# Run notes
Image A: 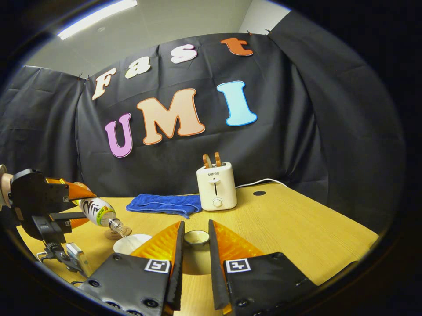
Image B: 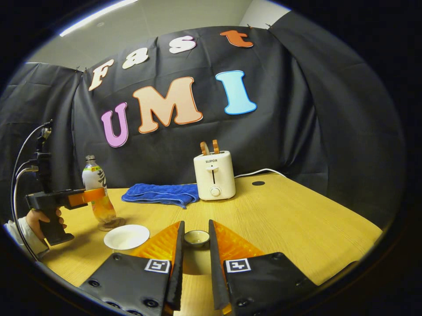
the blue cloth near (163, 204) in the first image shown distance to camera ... 20in
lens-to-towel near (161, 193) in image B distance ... 20in
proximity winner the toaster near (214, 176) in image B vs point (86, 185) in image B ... Point (86, 185) in image B
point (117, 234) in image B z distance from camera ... 6in
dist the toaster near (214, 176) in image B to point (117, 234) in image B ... 13in
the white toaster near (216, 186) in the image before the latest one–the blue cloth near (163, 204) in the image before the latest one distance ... 9in
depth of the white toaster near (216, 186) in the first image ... 18in
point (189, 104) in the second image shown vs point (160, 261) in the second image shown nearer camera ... Point (160, 261) in the second image shown
